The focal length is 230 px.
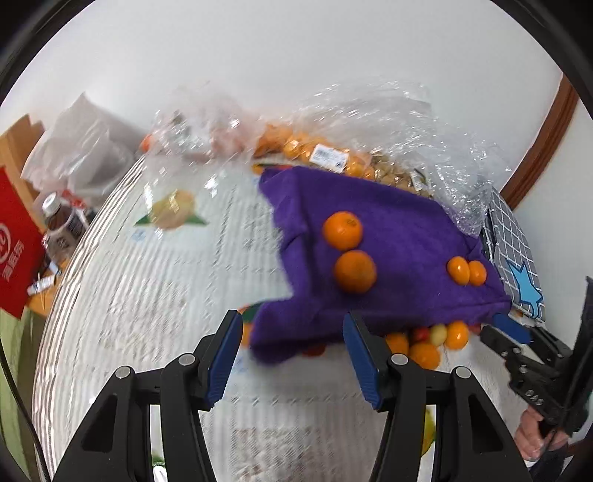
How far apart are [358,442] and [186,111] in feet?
1.390

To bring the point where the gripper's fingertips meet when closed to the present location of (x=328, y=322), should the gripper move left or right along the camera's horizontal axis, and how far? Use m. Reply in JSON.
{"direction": "right", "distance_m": 0.025}

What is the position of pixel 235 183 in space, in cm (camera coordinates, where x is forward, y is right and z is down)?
(28.8, -7.6, -9.9)

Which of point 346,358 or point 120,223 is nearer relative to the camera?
point 346,358

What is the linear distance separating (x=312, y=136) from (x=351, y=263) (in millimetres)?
262

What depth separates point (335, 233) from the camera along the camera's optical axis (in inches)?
8.98

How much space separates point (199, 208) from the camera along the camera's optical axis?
247mm

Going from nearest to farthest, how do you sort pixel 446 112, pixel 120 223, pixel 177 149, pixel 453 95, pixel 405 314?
1. pixel 405 314
2. pixel 120 223
3. pixel 177 149
4. pixel 453 95
5. pixel 446 112

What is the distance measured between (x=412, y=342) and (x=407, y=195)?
0.234 metres

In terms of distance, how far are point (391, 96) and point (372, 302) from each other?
38.5cm

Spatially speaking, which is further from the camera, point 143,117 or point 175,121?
point 143,117

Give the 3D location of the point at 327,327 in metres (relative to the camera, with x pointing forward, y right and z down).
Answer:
(0.158, 0.025, 0.050)

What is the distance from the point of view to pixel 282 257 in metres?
0.199

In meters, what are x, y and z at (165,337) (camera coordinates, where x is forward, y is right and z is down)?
(0.154, -0.102, 0.064)

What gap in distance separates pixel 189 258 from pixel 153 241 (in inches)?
1.92

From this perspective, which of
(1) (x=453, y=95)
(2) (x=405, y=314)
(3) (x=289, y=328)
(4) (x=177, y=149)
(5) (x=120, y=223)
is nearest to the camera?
(3) (x=289, y=328)

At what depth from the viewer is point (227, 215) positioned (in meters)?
0.250

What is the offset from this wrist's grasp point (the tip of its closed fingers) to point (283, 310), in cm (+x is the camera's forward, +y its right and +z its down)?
(2.6, -0.6, 0.2)

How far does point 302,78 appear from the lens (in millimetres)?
317

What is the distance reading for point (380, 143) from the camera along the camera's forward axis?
0.363 m

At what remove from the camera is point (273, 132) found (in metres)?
0.356

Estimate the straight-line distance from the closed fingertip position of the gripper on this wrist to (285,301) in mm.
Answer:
31

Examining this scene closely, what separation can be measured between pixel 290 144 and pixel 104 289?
1.118ft

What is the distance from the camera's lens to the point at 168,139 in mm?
227

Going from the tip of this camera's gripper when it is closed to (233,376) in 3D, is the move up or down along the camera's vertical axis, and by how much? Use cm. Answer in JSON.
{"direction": "down", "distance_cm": 5.4}

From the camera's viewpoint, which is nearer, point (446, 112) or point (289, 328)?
point (289, 328)

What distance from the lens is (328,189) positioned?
11.53 inches
